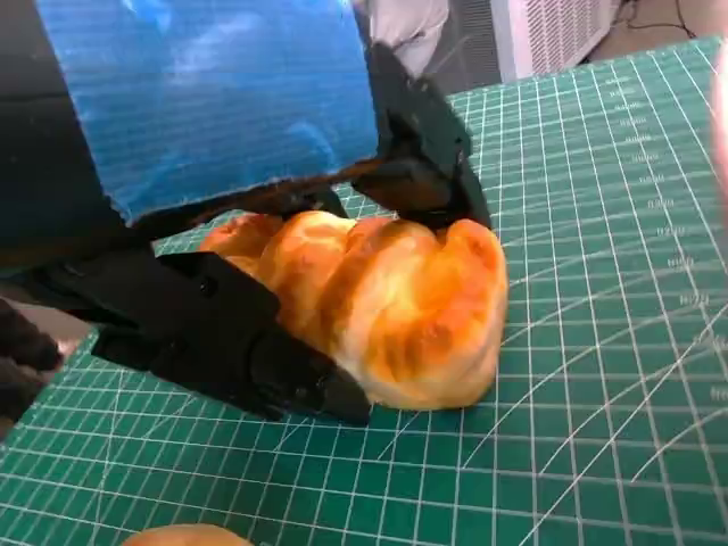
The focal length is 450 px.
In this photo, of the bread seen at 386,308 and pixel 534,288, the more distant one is pixel 534,288.
